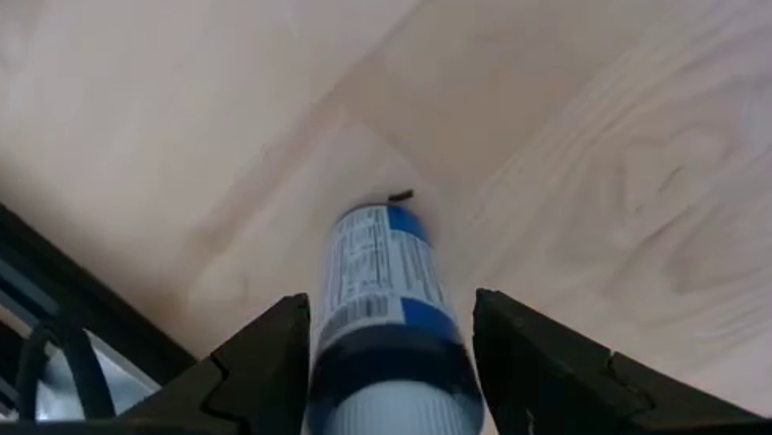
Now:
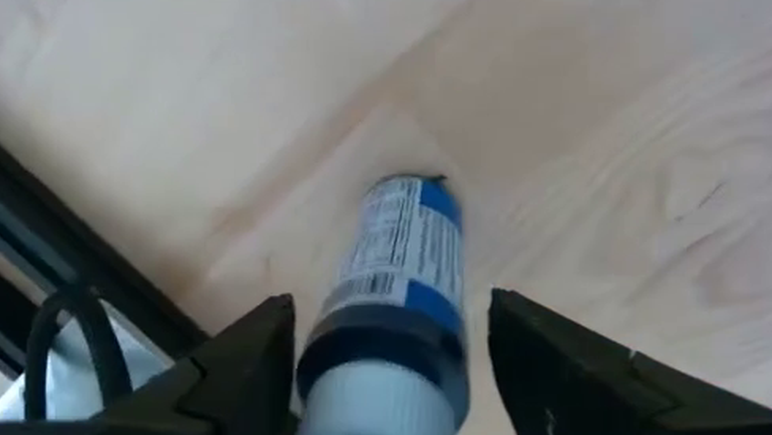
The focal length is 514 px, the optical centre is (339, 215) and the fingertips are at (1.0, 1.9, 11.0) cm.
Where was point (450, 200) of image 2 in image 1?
[416, 219]
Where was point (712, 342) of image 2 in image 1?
[686, 327]
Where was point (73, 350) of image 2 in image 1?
[60, 380]
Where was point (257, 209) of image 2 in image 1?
[229, 230]
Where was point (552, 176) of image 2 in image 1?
[512, 176]
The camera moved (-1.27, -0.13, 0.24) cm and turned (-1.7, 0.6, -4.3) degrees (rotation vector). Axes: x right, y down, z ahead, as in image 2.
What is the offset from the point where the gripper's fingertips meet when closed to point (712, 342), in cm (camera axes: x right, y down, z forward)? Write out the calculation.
Same point in image 1: (686, 327)
Lens distortion: small
Corrected for the turn = (686, 327) rotated by (1.7, -0.6, 4.3) degrees = (667, 336)
Shift in x = 667 - 712 = -45 px
Pixels from centre = 667 - 339 = 328 px
Depth = (focal length * move right - pixels from centre * move ahead) / shift = (514 * (-1.27) - 328 * 0.24) / (-45) = (-652.78 - 78.72) / (-45) = -731.5 / (-45) = 16.3 cm
Right of the camera ~ 12.0 cm
Down from the camera ~ 4.1 cm
Offset = (right, down, depth) - fingertips = (12.0, 4.1, 16.3) - (1.0, 1.9, 11.0) = (11.0, 2.2, 5.3) cm
Would the fingertips close on that exact spot? no
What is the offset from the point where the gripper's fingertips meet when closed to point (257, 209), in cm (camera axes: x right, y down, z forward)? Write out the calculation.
Same point in image 1: (229, 230)
Lens distortion: small
Corrected for the turn = (229, 230) rotated by (1.7, -0.6, 4.3) degrees = (223, 206)
Shift in x = 223 - 257 = -34 px
Pixels from centre = 223 - 339 = -116 px
Depth = (focal length * move right - pixels from centre * move ahead) / shift = (514 * (-1.27) - (-116) * 0.24) / (-34) = (-652.78 - (-27.84)) / (-34) = -624.94 / (-34) = 18.4 cm
Right of the camera = (x - centre x) * depth / focal length = (257 - 339) * 18.4 / 514 = -2.9 cm
Down from the camera = (y - centre y) * depth / focal length = (209 - 215) * 18.4 / 514 = -0.2 cm
Offset = (right, down, depth) - fingertips = (-2.9, -0.2, 18.4) - (1.0, 1.9, 11.0) = (-3.9, -2.1, 7.4) cm
Would the fingertips close on that exact spot? no
